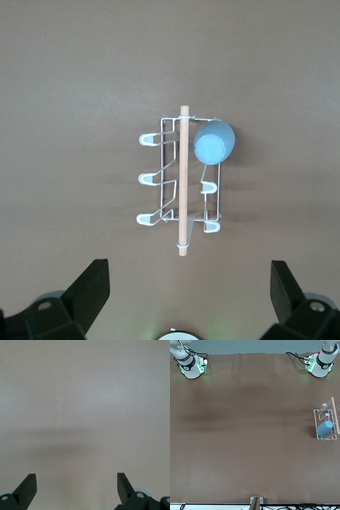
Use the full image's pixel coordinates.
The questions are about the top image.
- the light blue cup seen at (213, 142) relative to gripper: 0.8 inches right / 3.4 inches up / 11.6 inches forward
